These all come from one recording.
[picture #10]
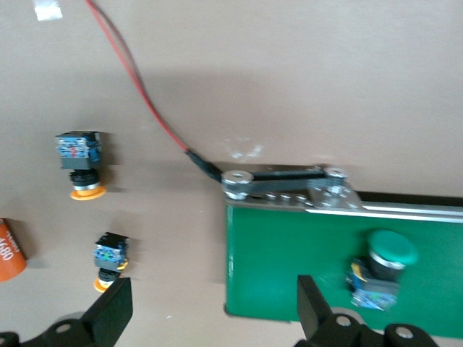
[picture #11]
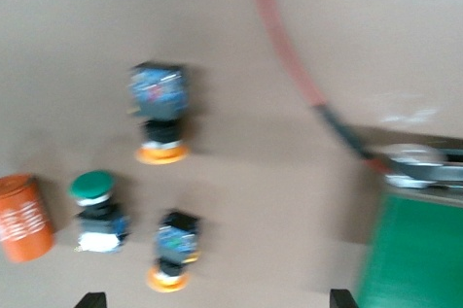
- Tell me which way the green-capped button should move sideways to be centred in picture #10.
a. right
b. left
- b. left
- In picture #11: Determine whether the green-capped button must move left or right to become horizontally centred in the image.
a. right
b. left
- a. right
